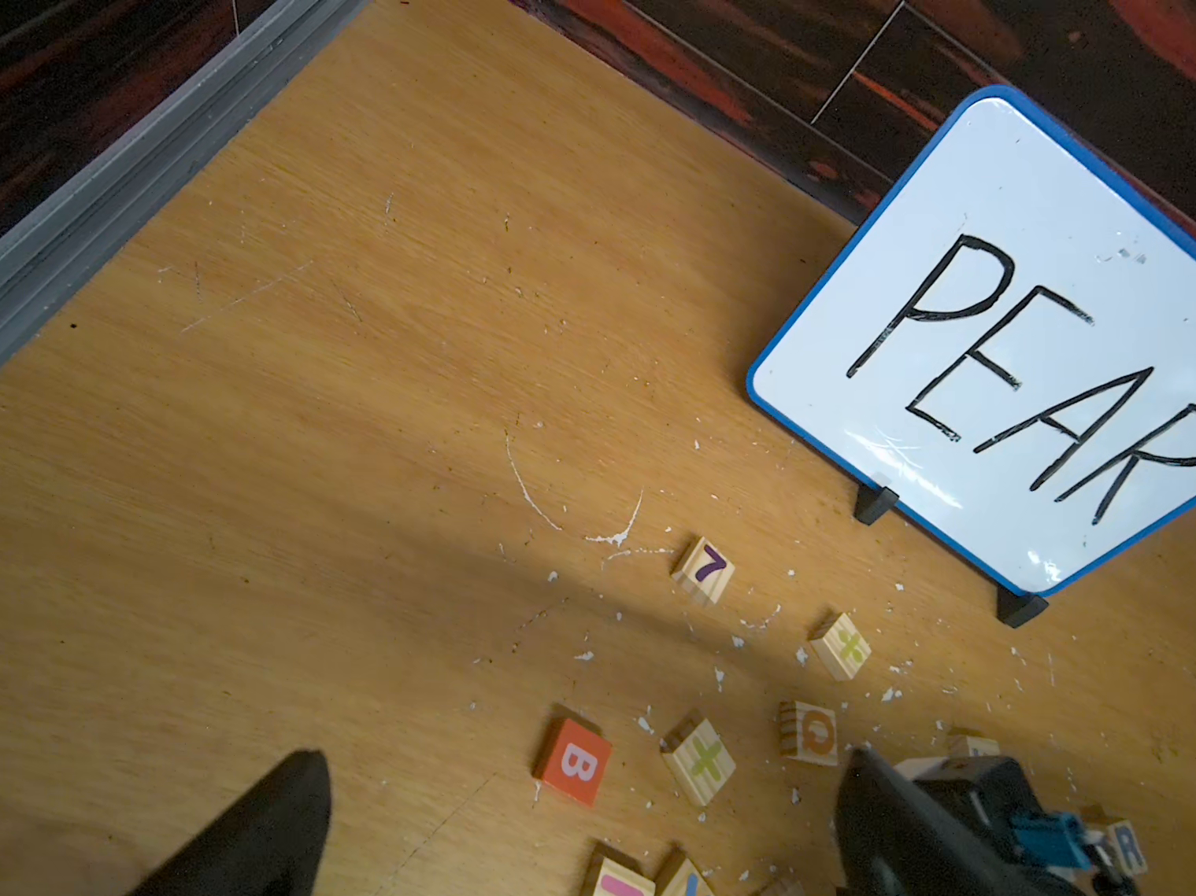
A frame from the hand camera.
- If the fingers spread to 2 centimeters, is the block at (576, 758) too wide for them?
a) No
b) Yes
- b
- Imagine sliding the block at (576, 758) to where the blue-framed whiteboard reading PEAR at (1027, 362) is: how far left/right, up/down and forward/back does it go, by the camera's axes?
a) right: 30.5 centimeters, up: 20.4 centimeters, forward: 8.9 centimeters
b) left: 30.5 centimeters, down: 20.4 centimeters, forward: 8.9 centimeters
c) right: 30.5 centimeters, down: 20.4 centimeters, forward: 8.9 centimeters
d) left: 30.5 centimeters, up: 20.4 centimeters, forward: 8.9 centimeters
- a
